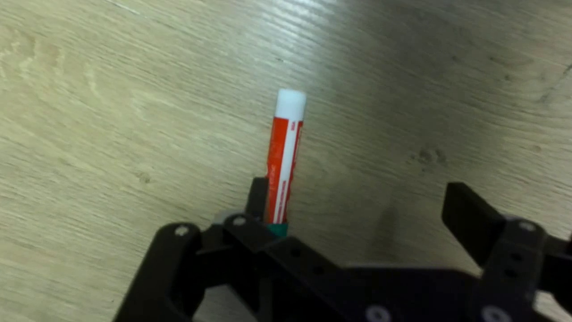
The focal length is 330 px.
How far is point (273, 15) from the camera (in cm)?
19.9
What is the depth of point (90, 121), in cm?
20.8
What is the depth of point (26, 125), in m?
0.208
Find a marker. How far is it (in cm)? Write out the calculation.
Location: (291, 101)
Edges: (268, 160), (295, 164)
Size in pixels = √((295 - 268)² + (164 - 160)²) = 27 px
Actual size ≈ 1.7 cm
Depth = focal length · actual size / size in pixels = 330 · 1.7 / 27 = 20.8 cm
